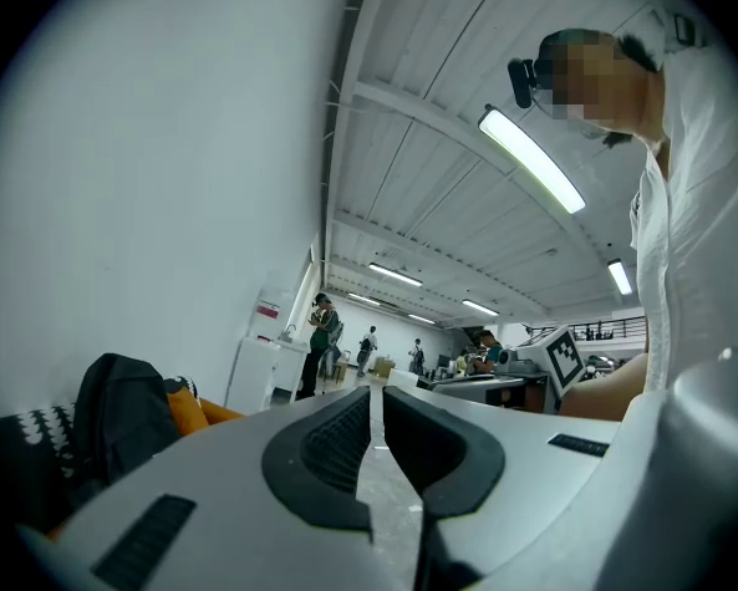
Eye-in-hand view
Question: Give the depth of the spot at (334, 264) relative to the camera.
(1) 4.28 m
(2) 8.26 m
Answer: 1

Question: Straight-line distance, the spot at (418, 273) to the spot at (406, 132)?
(1) 2.93 m
(2) 6.51 m
(3) 4.37 m
Answer: 1

Question: Depth estimate for the spot at (330, 174), please.
(1) 1.86 m
(2) 2.97 m
(3) 4.74 m
Answer: 1

Question: I want the depth gap: how far behind the spot at (406, 132) is the spot at (406, 192)?
(1) 0.71 m
(2) 0.35 m
Answer: 1

Question: what's the gap in depth from the spot at (510, 167) to the spot at (369, 274)
(1) 6.18 m
(2) 3.10 m
Answer: 2

